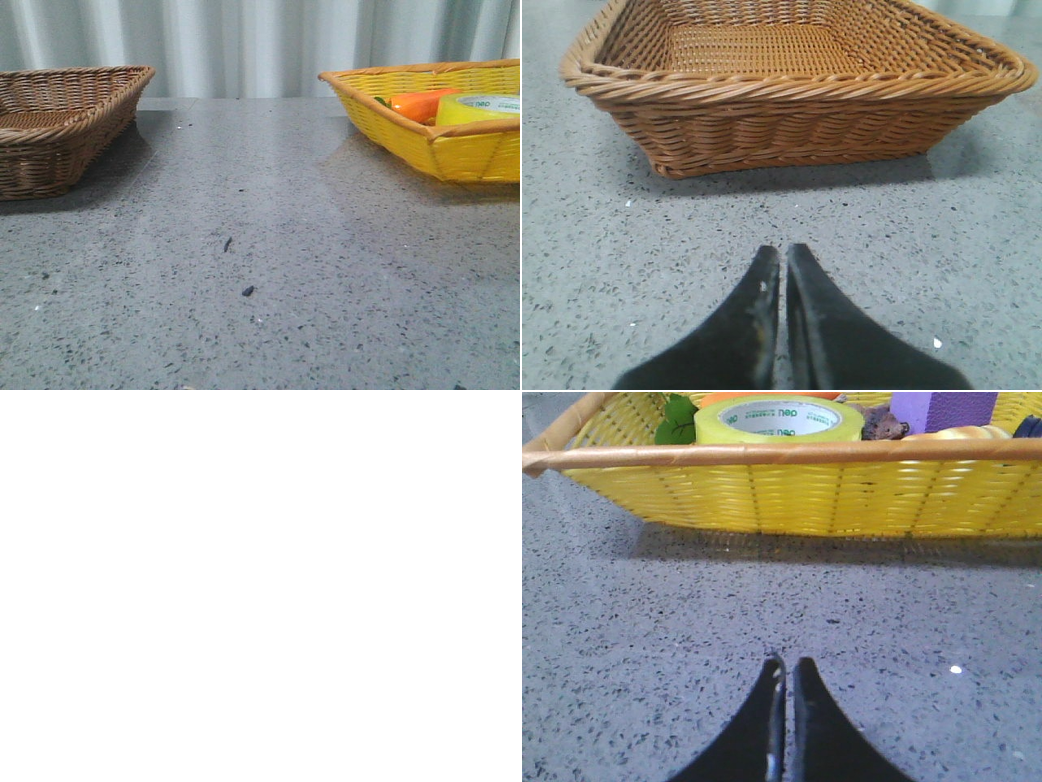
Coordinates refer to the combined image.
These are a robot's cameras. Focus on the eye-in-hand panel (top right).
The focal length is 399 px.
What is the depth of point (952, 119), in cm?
22.3
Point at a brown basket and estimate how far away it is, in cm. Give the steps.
Position in the image: (791, 90)
Opposite edges: (576, 89), (1026, 89)
Apparent size = 1026 − 576 = 450 px
Real size ≈ 20.7 cm
Distance from the camera = focal length × real size ÷ apparent size = 399 × 20.7 ÷ 450 = 18.4 cm
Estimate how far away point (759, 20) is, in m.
0.449
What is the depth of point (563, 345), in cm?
13.9
